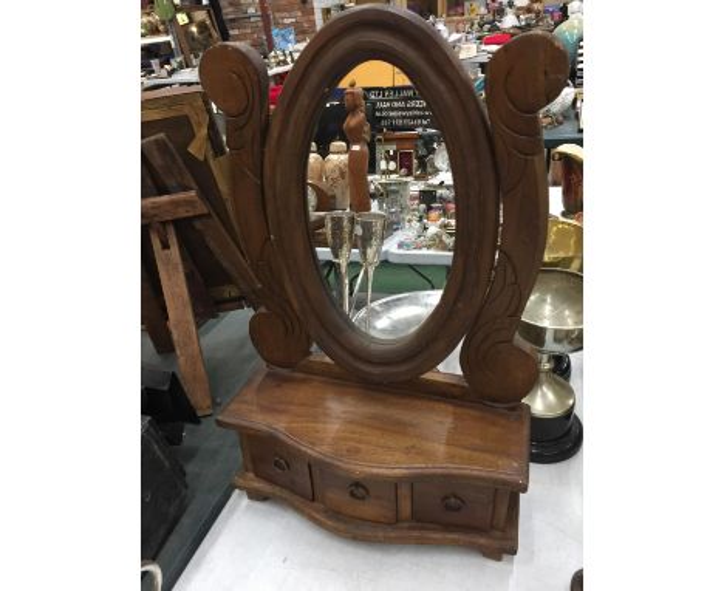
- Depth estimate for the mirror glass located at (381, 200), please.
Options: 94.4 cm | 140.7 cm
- 94.4 cm
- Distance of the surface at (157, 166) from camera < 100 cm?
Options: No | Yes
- Yes
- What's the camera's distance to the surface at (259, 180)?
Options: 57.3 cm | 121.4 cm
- 57.3 cm
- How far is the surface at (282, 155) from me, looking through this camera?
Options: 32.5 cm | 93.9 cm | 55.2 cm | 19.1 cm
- 55.2 cm
